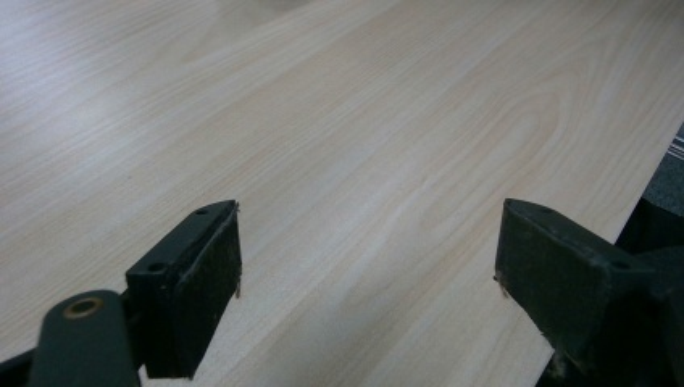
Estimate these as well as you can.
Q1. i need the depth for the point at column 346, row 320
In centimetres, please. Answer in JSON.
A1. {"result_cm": 13.1}

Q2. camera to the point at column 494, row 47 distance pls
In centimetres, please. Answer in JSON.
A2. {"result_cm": 23.1}

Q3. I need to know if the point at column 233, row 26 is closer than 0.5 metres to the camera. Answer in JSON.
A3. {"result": true}

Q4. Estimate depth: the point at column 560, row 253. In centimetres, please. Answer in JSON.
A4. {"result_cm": 7.6}

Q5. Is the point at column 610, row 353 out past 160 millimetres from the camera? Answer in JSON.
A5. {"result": false}

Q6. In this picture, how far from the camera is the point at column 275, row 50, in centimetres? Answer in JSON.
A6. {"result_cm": 22.3}

